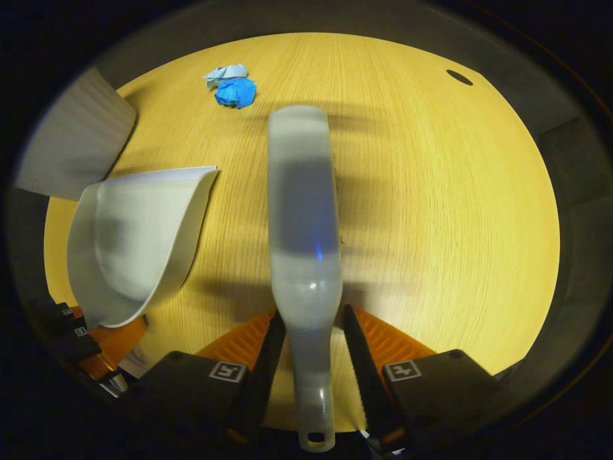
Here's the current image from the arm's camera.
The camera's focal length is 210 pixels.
Depth to the spot at <373, 372>, please. 0.059 m
Depth to the spot at <254, 336>, please. 0.090 m
Depth to the spot at <378, 322>, please. 0.100 m
Depth to the spot at <265, 333>, please. 0.093 m
Depth to the spot at <372, 317>, please. 0.105 m
Depth to the spot at <431, 294>, please. 0.122 m
depth from camera for the spot at <375, 359> 0.068 m
